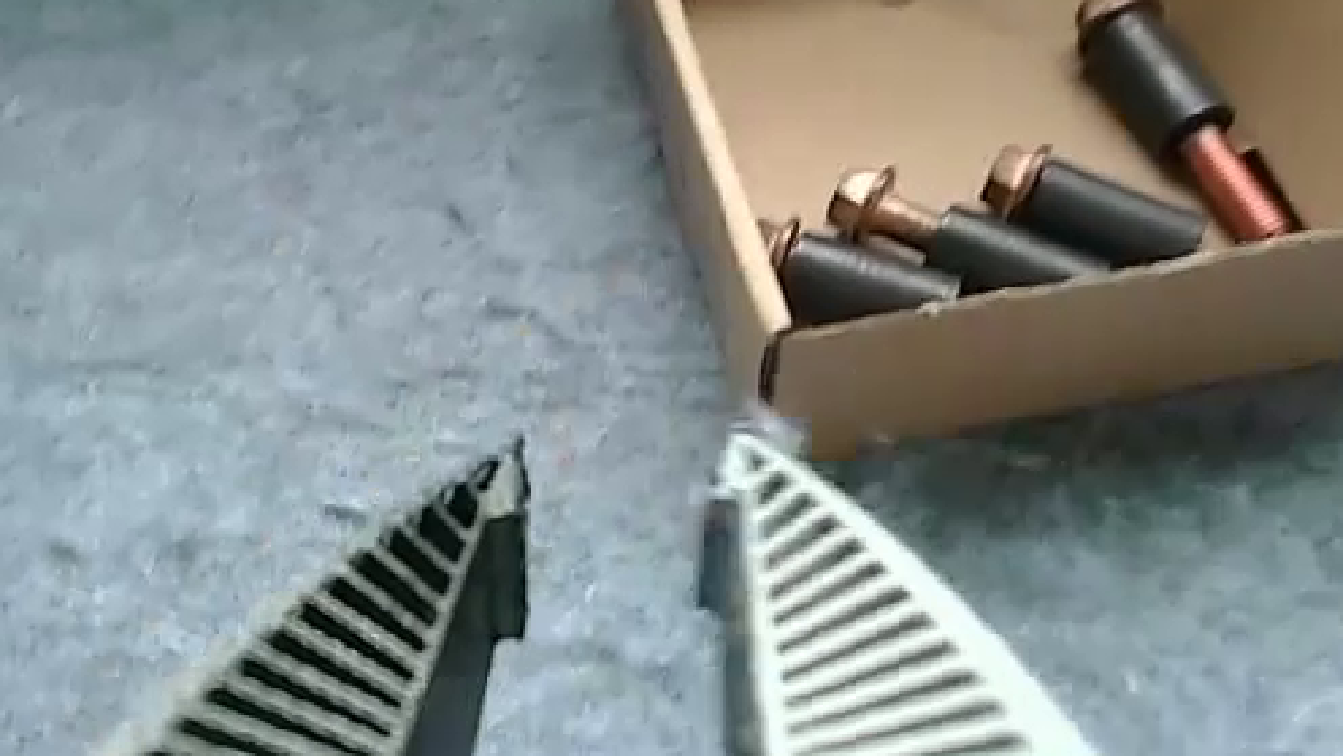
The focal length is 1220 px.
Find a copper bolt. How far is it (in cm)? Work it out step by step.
Pixel: (862, 207)
Edges: (830, 200), (930, 210)
Size in the image = sqrt((930 - 830)^2 + (210 - 200)^2) = 100 px
Real size: about 2.1 cm
Depth = focal length * real size / size in the image = 1220 * 2.1 / 100 = 25.6 cm
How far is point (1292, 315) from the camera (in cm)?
22.9
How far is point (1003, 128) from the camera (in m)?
0.289
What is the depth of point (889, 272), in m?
0.248
